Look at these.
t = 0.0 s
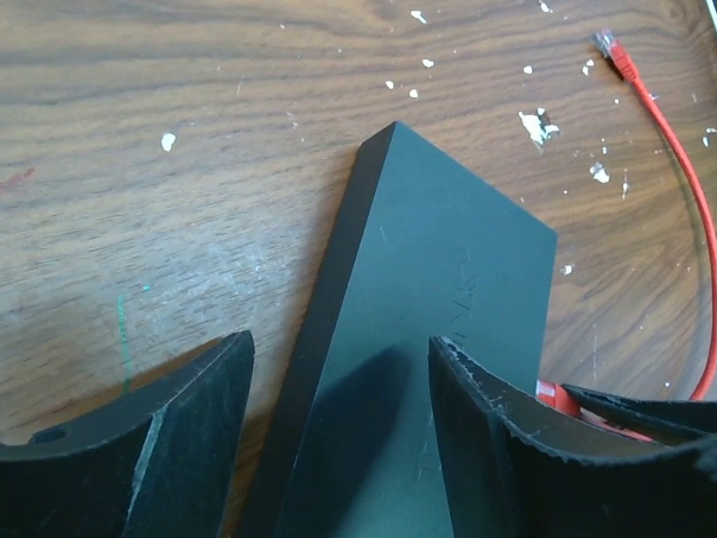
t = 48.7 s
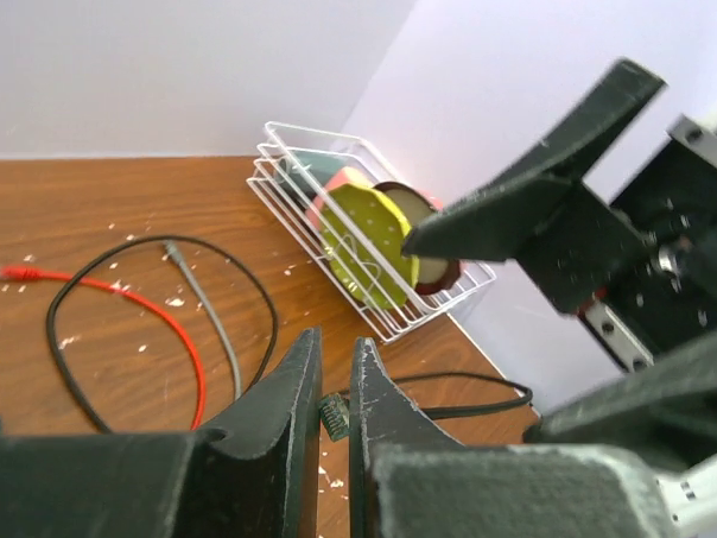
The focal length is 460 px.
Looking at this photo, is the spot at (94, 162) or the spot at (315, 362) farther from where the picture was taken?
The spot at (94, 162)
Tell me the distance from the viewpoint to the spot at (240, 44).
Around 0.678 metres
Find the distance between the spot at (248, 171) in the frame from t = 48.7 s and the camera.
Around 0.831 metres
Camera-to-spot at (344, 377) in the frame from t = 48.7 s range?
Around 0.617 metres
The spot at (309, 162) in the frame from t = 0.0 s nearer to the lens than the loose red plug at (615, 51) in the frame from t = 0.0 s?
Yes
